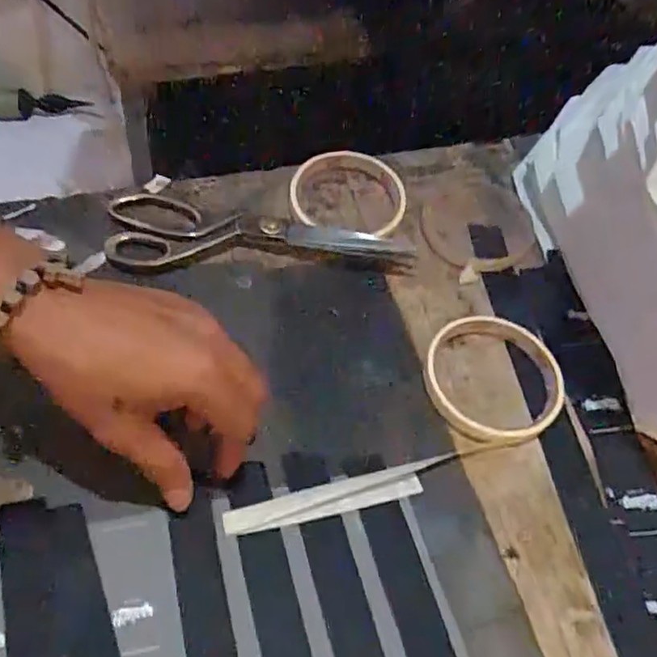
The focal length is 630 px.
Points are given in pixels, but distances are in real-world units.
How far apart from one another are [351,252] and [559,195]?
0.552ft

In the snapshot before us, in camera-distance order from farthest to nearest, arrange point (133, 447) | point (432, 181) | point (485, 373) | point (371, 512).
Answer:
point (432, 181) → point (485, 373) → point (371, 512) → point (133, 447)

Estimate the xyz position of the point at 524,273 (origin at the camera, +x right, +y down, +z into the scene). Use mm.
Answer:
(141, -41, 481)

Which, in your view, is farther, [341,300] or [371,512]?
[341,300]

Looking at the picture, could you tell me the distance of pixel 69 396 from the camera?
0.943 ft

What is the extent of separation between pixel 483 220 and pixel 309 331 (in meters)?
0.171

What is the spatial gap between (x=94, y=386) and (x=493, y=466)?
0.246 meters

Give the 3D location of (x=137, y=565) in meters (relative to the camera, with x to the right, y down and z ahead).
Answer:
(-0.102, 0.127, 0.327)

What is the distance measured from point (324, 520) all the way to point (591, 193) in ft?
1.025

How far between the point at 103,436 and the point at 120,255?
0.599ft

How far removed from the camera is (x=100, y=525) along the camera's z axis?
1.104 ft

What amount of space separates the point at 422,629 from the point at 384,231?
0.870 feet

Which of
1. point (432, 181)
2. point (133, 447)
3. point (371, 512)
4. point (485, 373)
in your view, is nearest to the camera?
point (133, 447)

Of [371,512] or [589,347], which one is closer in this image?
[371,512]

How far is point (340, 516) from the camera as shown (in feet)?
1.200

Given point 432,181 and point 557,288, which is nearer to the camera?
point 557,288

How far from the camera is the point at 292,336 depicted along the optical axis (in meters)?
0.438

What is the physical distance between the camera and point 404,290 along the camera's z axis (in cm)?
46.7

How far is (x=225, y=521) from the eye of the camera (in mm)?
348

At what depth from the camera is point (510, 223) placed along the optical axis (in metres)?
0.502

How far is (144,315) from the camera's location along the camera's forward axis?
0.967 ft

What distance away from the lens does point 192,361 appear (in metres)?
0.304

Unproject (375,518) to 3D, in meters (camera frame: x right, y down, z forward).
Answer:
(0.026, 0.108, 0.369)
